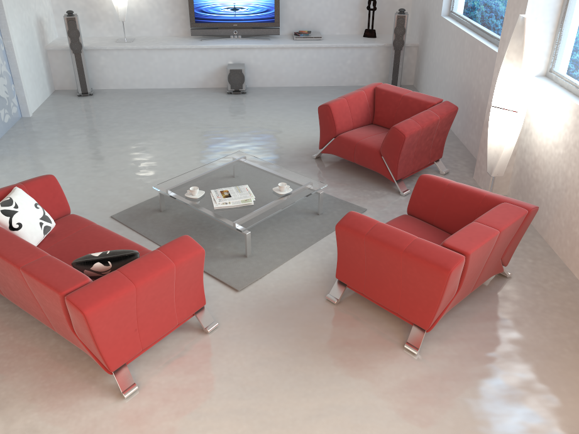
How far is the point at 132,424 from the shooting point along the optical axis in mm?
3151

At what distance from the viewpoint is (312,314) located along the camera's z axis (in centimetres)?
399

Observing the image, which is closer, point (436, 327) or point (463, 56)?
point (436, 327)

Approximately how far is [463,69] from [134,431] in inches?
216

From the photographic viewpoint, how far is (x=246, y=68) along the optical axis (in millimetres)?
8485

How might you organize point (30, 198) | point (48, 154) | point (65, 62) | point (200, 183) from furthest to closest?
point (65, 62) → point (48, 154) → point (200, 183) → point (30, 198)

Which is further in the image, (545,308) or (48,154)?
(48,154)

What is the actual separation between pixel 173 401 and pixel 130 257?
2.93ft

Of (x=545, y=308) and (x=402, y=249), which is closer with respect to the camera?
(x=402, y=249)

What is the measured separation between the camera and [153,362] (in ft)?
11.7

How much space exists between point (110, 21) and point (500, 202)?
272 inches

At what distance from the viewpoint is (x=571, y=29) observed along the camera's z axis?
4617 millimetres

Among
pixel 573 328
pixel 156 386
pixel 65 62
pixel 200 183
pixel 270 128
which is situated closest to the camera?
pixel 156 386

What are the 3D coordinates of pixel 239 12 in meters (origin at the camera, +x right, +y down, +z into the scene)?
(-0.75, -3.07, 8.42)

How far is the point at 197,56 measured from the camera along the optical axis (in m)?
8.35

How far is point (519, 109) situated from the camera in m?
4.62

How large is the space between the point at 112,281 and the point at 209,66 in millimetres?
5915

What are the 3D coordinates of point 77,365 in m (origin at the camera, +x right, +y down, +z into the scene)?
(-1.35, 0.95, 3.55)

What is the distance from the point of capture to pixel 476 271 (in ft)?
12.1

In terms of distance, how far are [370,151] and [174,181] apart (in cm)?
197

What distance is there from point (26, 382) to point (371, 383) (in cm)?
213

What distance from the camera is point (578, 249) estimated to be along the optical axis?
4361mm

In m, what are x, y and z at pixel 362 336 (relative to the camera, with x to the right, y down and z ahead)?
(0.50, 0.81, 3.79)
